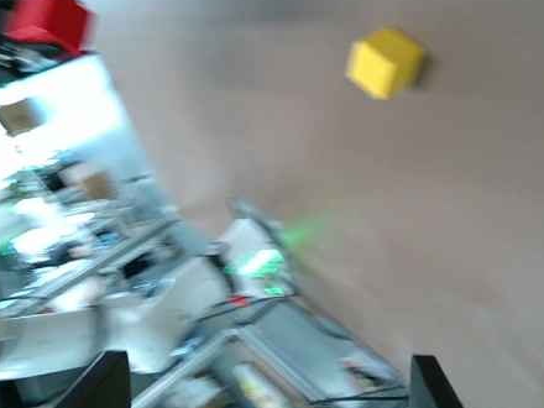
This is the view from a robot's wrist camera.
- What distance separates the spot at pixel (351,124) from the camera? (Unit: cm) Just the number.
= 65.0
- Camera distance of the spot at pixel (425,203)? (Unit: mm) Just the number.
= 611
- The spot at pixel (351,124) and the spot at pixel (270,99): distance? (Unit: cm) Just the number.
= 18.9
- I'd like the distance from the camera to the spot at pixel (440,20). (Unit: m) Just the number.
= 0.450
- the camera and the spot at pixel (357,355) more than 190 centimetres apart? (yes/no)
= No
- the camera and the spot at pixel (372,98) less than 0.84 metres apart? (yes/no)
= Yes
